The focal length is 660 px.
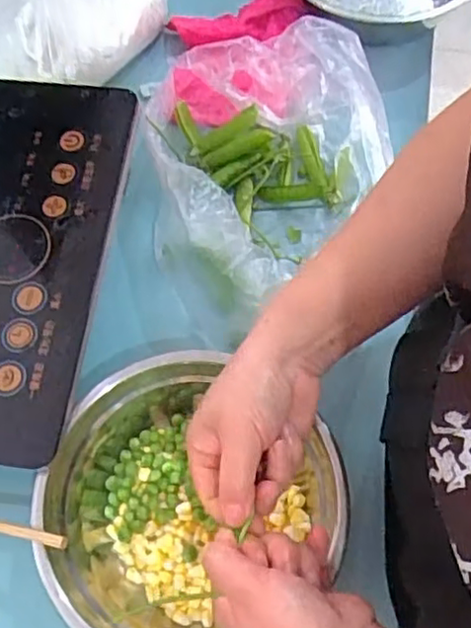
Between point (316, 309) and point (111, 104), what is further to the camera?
point (111, 104)

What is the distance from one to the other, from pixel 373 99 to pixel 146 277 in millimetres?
242

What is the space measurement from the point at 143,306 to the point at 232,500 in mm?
241

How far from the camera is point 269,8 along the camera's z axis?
2.148 ft

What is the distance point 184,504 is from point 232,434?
0.131m

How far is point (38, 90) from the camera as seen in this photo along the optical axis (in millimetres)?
565

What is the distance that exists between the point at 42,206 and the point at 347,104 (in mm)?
258

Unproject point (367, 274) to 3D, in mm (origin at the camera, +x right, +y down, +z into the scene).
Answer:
(78, -23, 385)

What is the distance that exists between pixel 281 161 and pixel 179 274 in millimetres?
139

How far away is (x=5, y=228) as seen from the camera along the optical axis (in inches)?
20.46

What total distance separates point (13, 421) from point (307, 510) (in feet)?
0.734

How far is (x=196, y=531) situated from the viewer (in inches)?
18.95

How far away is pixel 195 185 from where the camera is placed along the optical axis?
0.497 meters

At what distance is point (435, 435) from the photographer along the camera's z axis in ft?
1.001

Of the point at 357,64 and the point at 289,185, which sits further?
the point at 289,185

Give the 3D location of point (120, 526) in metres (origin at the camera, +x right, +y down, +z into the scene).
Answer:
(-0.087, 0.163, 0.499)

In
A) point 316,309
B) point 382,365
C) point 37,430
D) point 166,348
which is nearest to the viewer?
point 316,309

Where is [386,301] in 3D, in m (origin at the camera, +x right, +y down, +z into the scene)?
(0.091, -0.007, 0.394)

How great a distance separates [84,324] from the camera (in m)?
0.488

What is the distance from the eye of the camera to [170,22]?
67.4 cm

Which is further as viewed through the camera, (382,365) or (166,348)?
(166,348)

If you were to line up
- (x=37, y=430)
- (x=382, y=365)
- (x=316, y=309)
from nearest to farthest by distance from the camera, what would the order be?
(x=316, y=309)
(x=37, y=430)
(x=382, y=365)

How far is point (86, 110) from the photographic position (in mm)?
554
